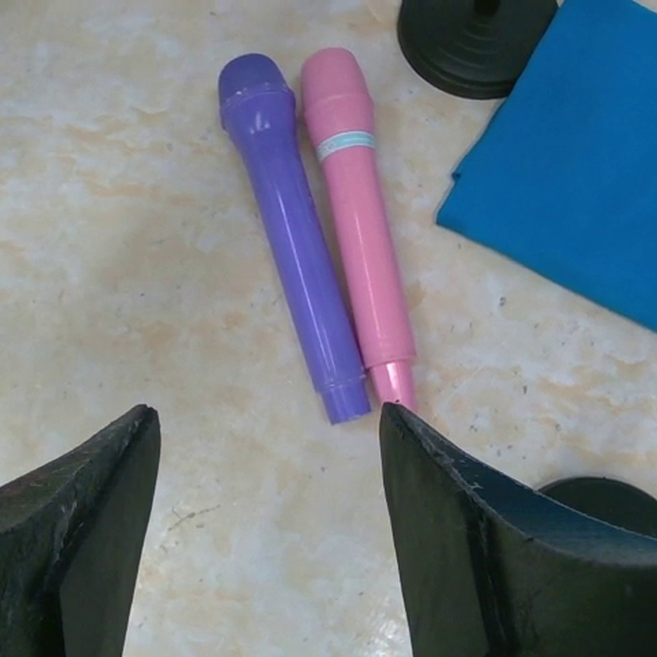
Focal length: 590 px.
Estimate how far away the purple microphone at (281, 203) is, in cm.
35.8
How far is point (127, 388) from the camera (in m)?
0.360
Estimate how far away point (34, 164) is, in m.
0.395
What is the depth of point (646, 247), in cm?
36.0
